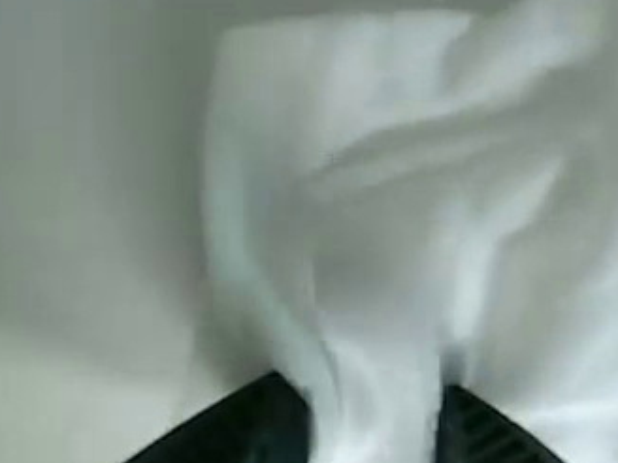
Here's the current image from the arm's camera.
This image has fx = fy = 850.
Operator: What's the z-distance of the spot at pixel [304, 290] from the camera? (Unit: centimetres)
Robot: 12.0 centimetres.
Operator: Okay, the spot at pixel [6, 121] versus the spot at pixel [311, 409]: which one's closer to the camera?
Robot: The spot at pixel [6, 121].
Operator: The spot at pixel [389, 38] — depth? (Unit: centimetres)
Robot: 10.4 centimetres.
Operator: In the actual world, the spot at pixel [172, 317] is how far from the spot at pixel [6, 121]? (Unit: centimetres)
Robot: 3.2 centimetres.
Operator: Guess how far the spot at pixel [151, 345] is from the lens. (Unit: centimetres)
Robot: 11.8 centimetres.
Operator: depth from camera for the spot at pixel [0, 31]
(Unit: centimetres)
Robot: 10.2 centimetres.
